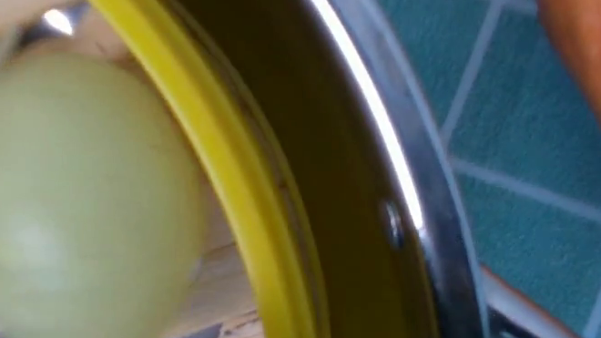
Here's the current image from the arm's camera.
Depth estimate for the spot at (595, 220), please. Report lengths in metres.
approx. 0.194 m
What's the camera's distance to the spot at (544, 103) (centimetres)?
approx. 19.4 cm
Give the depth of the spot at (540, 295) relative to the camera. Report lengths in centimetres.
approx. 19.6 cm
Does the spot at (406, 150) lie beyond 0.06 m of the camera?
yes
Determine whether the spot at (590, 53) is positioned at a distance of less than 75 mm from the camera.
no
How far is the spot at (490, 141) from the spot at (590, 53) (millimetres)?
approx. 39 mm
